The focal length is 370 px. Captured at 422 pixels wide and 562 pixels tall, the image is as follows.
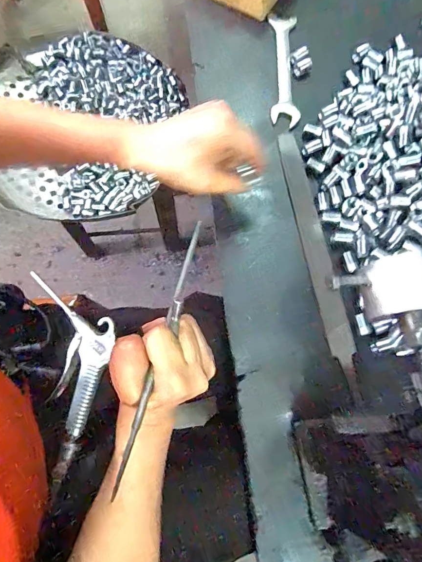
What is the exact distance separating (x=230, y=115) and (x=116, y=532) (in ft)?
1.21

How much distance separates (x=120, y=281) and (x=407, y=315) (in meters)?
0.83

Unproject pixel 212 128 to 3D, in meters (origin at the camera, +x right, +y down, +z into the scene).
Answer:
(0.001, -0.125, 0.290)

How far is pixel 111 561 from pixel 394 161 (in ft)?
1.50

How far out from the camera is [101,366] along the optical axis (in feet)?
1.36

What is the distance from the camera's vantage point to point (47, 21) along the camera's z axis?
1242 millimetres

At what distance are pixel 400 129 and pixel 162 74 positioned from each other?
46.1 centimetres

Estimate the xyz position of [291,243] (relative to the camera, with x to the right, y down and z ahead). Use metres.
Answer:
(0.085, -0.041, 0.388)

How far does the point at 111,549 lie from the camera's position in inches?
13.03

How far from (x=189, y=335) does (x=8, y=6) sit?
150.6 cm

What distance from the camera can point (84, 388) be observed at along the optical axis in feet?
1.34

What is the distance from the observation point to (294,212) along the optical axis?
1.287 ft

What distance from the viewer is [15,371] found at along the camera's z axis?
383 millimetres

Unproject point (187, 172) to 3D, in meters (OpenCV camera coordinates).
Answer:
(-0.020, -0.094, 0.311)

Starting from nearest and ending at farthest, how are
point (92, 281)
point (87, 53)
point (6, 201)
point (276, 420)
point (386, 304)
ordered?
point (386, 304), point (276, 420), point (6, 201), point (87, 53), point (92, 281)

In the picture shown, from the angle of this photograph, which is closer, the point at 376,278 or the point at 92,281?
the point at 376,278

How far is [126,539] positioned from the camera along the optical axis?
33.5 cm

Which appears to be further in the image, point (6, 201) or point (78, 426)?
point (6, 201)

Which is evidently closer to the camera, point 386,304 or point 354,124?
point 386,304

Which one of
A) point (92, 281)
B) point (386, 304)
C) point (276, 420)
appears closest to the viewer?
point (386, 304)

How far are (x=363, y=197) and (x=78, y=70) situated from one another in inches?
22.70

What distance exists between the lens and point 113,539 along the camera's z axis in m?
0.33

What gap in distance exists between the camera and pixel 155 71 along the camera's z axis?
65.6 centimetres
